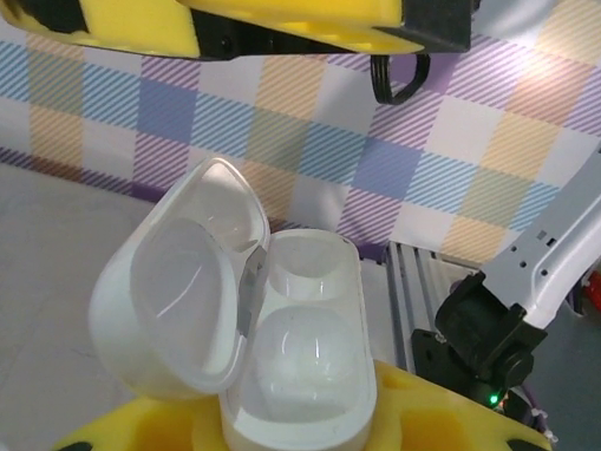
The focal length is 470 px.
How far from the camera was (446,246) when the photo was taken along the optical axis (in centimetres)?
77.5

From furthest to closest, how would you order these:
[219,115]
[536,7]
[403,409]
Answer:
[219,115] > [536,7] > [403,409]

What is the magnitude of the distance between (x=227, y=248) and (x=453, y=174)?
2.245 feet

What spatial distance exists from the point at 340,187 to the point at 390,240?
0.418ft

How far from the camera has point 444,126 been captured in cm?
68.1

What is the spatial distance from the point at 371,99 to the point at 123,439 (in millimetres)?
657

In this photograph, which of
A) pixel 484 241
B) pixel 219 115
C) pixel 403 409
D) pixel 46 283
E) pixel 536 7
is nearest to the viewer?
pixel 403 409

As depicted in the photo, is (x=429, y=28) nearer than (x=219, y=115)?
Yes

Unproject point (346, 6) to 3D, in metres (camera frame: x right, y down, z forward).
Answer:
(0.007, -0.035, 0.073)

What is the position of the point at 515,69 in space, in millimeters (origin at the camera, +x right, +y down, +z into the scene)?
(295, -215, 633)

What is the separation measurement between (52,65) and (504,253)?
675mm

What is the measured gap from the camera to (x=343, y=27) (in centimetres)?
8.0

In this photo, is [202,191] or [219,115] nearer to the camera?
[202,191]

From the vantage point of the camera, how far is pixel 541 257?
394 millimetres

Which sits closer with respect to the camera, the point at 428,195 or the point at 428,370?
the point at 428,370

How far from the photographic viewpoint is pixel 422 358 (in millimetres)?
544

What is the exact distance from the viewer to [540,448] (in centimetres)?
6.0

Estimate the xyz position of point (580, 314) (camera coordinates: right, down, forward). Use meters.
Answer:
(0.426, 0.136, 0.710)

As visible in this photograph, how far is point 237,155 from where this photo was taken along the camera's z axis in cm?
73.0

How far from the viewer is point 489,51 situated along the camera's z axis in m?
0.625

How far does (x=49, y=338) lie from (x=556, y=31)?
0.708 meters

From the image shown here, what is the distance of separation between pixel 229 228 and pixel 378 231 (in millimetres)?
700

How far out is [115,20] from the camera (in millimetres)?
123
